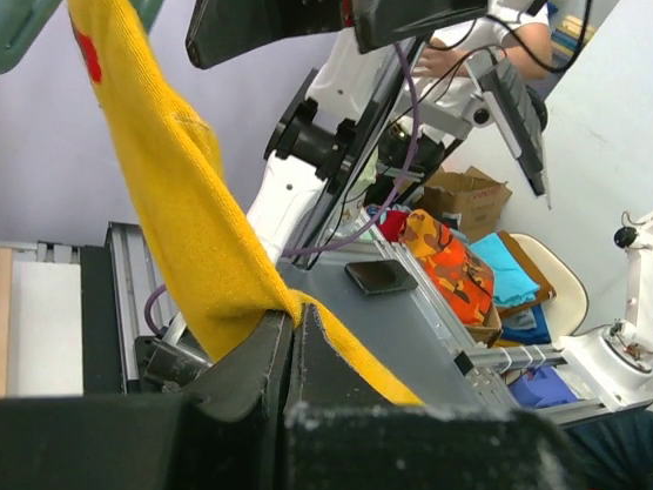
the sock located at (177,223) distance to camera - 5 inches
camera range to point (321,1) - 10 inches
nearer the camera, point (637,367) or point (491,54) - point (491,54)
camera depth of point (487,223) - 94 inches
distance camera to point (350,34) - 17 inches
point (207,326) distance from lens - 5 inches
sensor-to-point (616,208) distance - 79 inches
